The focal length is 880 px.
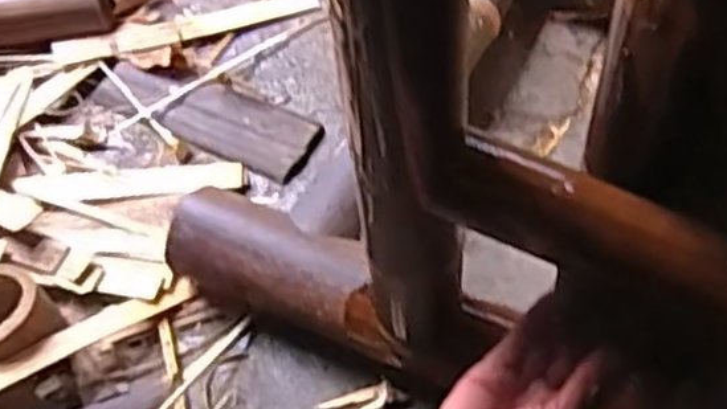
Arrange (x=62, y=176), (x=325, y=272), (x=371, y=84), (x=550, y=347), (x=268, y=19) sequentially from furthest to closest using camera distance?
(x=268, y=19) > (x=62, y=176) > (x=325, y=272) > (x=550, y=347) > (x=371, y=84)

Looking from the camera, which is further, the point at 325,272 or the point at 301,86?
the point at 301,86

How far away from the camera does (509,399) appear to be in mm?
520

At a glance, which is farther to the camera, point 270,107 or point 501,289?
point 270,107

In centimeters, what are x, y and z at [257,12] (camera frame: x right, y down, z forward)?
(-11.4, -21.0, 98.1)

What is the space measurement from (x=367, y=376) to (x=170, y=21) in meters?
0.470

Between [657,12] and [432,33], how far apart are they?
10.4cm

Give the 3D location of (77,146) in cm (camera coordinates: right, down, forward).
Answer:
(-27.3, -5.7, 88.4)

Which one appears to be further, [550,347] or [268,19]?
[268,19]

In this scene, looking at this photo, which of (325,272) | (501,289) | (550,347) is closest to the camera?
(550,347)

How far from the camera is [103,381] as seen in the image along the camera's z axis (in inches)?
29.28

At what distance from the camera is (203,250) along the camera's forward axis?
72.0cm

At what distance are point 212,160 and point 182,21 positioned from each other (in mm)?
193

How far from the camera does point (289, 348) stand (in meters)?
0.754

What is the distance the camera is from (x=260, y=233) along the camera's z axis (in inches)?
28.27

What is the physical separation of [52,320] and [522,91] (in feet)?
1.599

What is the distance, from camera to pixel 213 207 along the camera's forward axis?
74.0 cm

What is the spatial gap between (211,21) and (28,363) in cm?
42.3

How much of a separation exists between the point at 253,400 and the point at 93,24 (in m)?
0.449

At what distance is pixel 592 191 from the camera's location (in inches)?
18.59

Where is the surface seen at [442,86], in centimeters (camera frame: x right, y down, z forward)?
(4.1, -6.0, 44.5)

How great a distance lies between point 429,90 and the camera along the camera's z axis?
448 mm

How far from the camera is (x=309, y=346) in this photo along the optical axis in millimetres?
746
